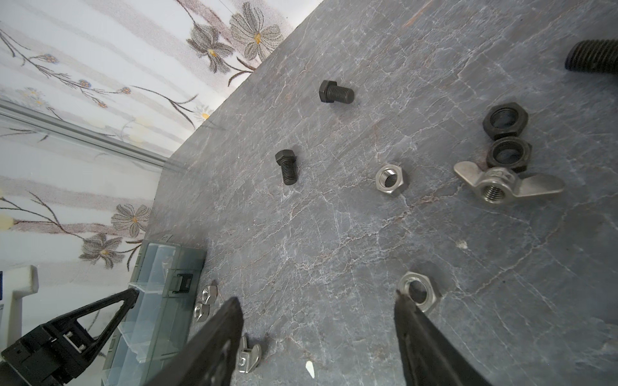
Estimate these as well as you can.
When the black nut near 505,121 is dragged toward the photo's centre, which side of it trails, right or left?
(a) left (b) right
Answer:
b
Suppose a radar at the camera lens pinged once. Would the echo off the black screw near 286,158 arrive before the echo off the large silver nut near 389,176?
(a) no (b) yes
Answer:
a
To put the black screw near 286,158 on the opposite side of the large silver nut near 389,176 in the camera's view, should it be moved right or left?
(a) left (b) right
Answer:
b
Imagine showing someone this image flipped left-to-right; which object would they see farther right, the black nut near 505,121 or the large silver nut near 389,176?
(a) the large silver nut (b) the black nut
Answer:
a
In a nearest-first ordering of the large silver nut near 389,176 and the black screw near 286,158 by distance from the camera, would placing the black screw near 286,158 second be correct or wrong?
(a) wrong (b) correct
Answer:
b
